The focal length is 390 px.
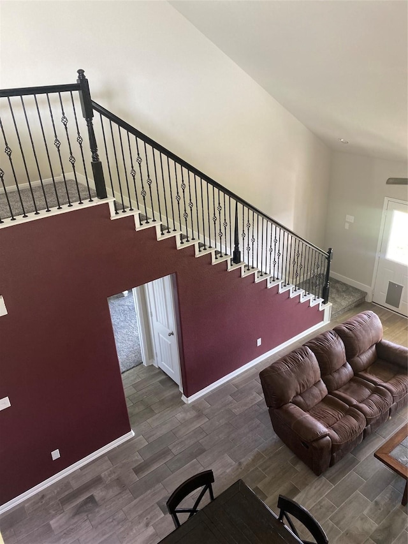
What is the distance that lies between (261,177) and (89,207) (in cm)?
374

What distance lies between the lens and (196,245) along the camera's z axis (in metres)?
4.70

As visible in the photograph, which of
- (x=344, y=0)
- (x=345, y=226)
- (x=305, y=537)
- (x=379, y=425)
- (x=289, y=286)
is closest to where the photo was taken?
(x=344, y=0)

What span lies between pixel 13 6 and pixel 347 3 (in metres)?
3.37

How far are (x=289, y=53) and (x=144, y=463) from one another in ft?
16.7

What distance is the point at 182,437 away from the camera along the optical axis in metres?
4.99

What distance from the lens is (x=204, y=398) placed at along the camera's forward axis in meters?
5.56

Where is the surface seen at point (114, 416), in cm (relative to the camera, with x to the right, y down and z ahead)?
(-109, 175, 477)

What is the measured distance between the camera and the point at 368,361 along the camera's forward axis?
17.8 ft

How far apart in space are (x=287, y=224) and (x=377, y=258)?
182 cm

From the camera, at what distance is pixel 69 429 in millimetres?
4430

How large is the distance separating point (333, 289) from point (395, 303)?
1.14 metres

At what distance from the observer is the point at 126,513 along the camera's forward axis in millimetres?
4156

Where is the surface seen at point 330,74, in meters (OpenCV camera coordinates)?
(1.44, -2.24, 4.48)

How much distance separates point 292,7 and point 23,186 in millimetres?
3519

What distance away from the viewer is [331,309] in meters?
7.30

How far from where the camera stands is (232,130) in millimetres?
6035

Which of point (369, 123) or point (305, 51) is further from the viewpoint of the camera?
point (369, 123)

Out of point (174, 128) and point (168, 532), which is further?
point (174, 128)

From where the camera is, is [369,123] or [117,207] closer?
[117,207]

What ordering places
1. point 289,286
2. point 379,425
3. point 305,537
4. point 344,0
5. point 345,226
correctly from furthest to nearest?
point 345,226 → point 289,286 → point 379,425 → point 305,537 → point 344,0

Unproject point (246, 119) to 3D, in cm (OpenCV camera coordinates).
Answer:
(66, -236, 611)

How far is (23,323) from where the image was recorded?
3746mm
